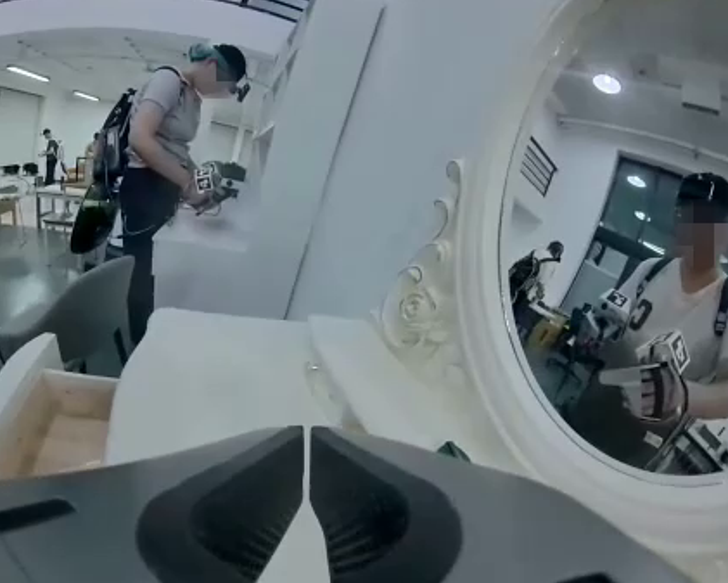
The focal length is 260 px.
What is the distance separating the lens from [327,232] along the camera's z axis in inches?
35.68

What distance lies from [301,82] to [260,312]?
0.953 m

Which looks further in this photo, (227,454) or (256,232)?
(256,232)

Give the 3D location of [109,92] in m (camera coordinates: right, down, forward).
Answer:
(-3.880, -3.357, 2.360)

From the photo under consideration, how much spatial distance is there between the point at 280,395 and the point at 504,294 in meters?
0.356

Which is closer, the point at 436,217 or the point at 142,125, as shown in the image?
the point at 436,217

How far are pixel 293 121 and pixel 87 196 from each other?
39.29 inches

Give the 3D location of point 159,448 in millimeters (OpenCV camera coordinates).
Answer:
(-228, 186, 214)

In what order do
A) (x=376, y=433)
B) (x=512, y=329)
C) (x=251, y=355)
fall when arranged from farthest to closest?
(x=251, y=355) → (x=512, y=329) → (x=376, y=433)

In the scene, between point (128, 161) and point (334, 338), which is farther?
point (128, 161)

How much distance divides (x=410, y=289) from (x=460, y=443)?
9.35 inches

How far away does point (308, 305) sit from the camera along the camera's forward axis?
95.3cm

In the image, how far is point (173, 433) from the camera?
240 millimetres

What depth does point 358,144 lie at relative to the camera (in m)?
0.806

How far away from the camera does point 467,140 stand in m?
0.424

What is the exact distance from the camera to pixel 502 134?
324 millimetres

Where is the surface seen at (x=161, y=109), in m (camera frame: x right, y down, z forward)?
(-0.762, -0.745, 0.717)

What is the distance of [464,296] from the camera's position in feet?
1.127

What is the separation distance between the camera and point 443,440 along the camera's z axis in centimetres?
29.8

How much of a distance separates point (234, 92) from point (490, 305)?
53.79 inches

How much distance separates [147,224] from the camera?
887 millimetres

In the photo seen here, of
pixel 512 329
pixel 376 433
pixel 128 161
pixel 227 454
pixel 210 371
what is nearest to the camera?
pixel 227 454

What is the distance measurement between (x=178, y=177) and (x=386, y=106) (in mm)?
862
